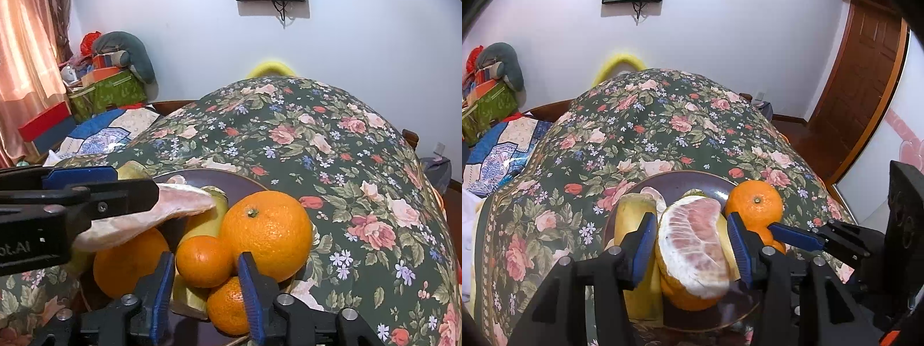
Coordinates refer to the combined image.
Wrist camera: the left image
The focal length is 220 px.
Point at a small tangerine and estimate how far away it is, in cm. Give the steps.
Position in the image: (204, 261)
Opposite edges: (204, 235), (204, 288)
Apparent span = 288 − 235 = 53 px
Physical span ≈ 3.1 cm
Distance = focal length × physical span ÷ apparent span = 220 × 3.1 ÷ 53 = 12.9 cm
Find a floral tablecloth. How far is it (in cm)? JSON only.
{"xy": [334, 156], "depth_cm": 28.0}
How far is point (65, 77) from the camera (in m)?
1.26
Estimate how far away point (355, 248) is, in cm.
16.0
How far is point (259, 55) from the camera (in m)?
1.05
